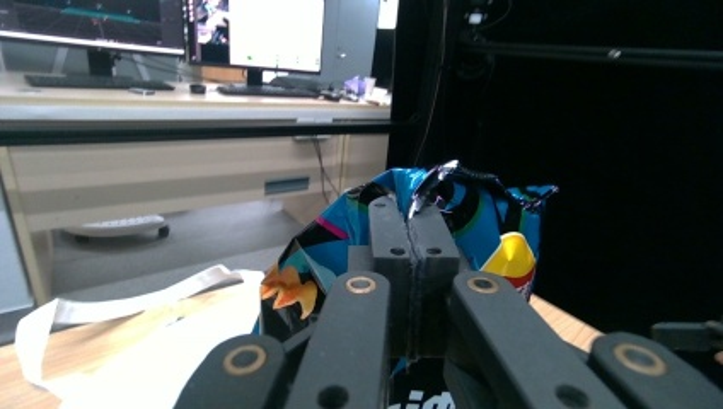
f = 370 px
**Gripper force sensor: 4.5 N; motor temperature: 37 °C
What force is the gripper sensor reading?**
4.5 N

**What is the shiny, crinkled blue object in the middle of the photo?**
A snack packet

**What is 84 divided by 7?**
84 divided by 7 is 12.

**Can you estimate how far pixel (640, 249) is from the bag located at (478, 225) in feet?**
4.2 ft.

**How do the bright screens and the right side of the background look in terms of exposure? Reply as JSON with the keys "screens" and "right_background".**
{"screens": "bright, partly washed out", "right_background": "very dark"}

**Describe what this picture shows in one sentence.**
A dark robotic gripper holds a shiny blue snack packet above a wooden surface beside a white fabric item with a strap, with a desk and computer monitors in the background.

